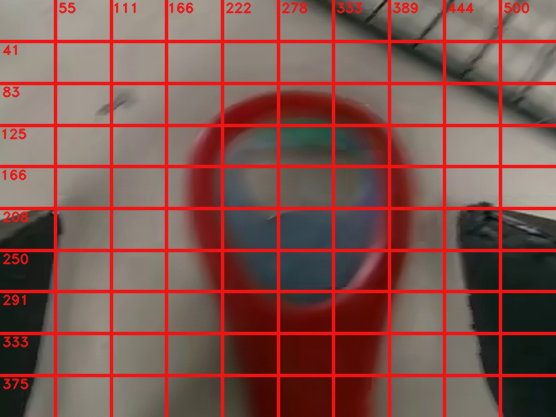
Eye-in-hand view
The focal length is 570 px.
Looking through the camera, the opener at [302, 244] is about 10.9 centimetres away.
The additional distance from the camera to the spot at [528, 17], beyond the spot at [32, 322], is 6.0 centimetres.
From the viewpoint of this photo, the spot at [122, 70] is 12.2 centimetres away.
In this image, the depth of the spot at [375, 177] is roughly 11.6 centimetres.
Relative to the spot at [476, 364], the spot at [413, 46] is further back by 2.9 centimetres.
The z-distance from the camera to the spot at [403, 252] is 11.1 centimetres.
